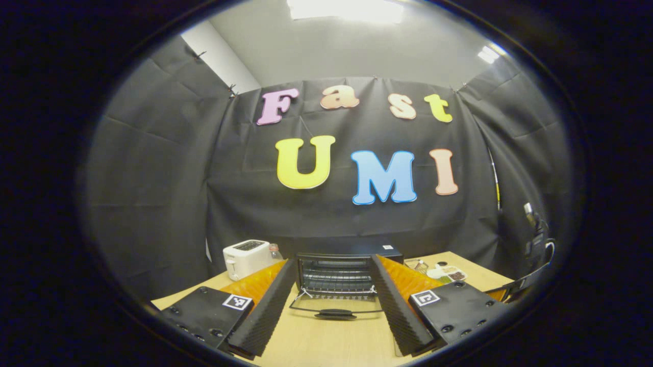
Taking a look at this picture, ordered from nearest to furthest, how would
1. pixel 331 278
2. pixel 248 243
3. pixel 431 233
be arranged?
pixel 331 278, pixel 248 243, pixel 431 233

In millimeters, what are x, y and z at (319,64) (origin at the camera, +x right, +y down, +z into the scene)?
(-97, -1701, 1437)

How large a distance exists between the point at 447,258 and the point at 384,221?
0.46m

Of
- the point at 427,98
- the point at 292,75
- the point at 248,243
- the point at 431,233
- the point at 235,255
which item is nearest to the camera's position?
the point at 235,255

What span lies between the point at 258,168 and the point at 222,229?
0.51 meters

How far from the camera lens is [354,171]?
2.806ft

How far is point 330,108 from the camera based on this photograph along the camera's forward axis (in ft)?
3.12

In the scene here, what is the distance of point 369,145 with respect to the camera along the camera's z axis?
882 millimetres

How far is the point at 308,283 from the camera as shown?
20.23 inches

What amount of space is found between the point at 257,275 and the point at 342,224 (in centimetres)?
73.5

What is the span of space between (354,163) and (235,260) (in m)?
0.77

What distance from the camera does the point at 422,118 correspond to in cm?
88.5

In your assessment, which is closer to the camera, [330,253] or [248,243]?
[330,253]

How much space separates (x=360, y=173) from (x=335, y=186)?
0.16m

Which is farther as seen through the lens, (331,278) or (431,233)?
(431,233)

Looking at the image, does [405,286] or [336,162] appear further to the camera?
[336,162]

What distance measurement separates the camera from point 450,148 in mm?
824

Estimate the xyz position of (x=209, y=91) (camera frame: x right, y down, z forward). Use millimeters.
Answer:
(-959, -890, 829)

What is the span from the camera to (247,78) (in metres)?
1.47

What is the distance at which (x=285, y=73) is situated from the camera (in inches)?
62.16

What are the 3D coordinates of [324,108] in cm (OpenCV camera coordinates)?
(-1.6, -58.6, 95.4)

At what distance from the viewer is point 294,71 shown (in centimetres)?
155.0

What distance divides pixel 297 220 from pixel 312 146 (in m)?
0.48
